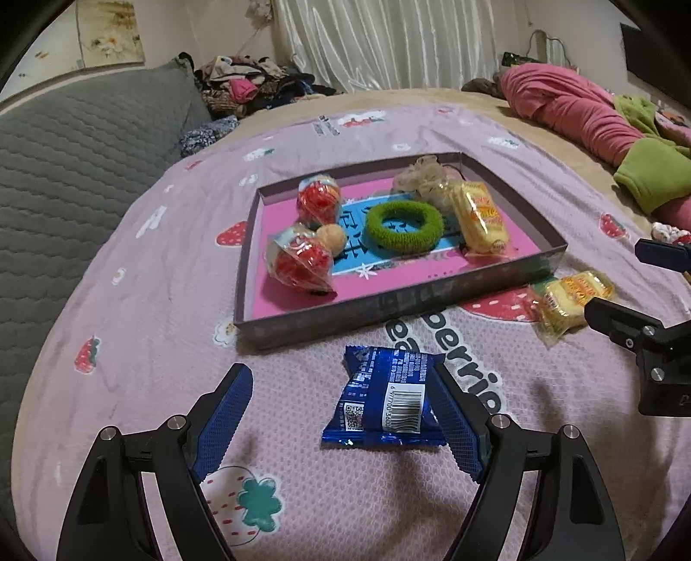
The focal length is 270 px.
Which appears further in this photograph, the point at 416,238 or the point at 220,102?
the point at 220,102

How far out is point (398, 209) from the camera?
26.9 cm

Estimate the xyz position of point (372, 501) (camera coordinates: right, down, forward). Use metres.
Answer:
(0.017, 0.115, 0.116)

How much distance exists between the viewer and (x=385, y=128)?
49.3 cm

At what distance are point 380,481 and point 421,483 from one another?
0.024 metres

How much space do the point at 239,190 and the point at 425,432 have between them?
424 mm

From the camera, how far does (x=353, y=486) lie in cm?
12.4

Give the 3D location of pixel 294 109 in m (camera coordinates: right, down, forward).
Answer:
(-0.221, -0.875, 1.017)

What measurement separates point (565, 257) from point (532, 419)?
0.596ft

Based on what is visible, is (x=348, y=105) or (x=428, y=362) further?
(x=348, y=105)

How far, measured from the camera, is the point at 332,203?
0.262 metres

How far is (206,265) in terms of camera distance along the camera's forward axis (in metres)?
0.284

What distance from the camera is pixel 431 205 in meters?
0.258

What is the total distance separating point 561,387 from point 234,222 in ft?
1.301

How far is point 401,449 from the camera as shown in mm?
135

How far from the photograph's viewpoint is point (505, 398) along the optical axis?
0.459 ft

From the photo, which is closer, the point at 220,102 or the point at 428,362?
the point at 428,362
